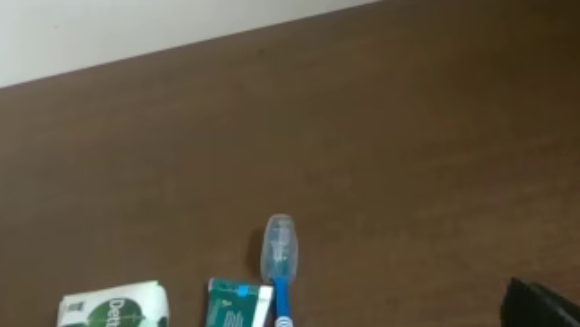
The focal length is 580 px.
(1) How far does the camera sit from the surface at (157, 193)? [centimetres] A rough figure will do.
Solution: 40 centimetres.
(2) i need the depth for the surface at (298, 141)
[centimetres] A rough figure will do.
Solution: Somewhere near 44 centimetres.
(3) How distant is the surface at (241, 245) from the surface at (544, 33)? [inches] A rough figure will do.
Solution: It comes to 14 inches.
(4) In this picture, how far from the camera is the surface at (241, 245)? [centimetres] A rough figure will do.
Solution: 36 centimetres.
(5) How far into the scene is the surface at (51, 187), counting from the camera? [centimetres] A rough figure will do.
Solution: Looks like 42 centimetres.
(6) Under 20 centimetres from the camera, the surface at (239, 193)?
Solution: No
